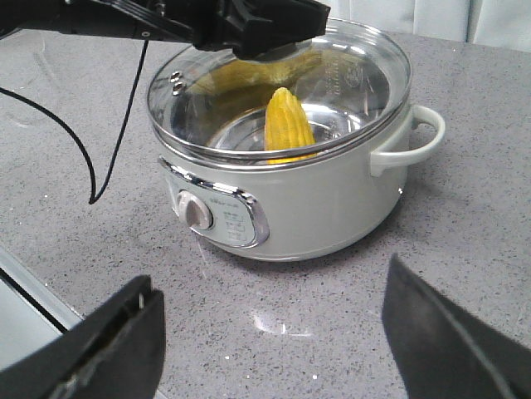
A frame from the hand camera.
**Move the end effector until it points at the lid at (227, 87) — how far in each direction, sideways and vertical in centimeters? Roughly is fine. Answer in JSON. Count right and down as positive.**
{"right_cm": -5, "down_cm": -2}

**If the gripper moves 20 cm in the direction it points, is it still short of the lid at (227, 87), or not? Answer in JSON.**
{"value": true}

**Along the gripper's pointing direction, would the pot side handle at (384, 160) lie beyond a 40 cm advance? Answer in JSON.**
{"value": false}

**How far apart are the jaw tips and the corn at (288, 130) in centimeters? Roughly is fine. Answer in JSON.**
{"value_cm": 29}

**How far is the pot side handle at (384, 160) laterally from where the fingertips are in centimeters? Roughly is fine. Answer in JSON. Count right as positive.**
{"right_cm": 9}

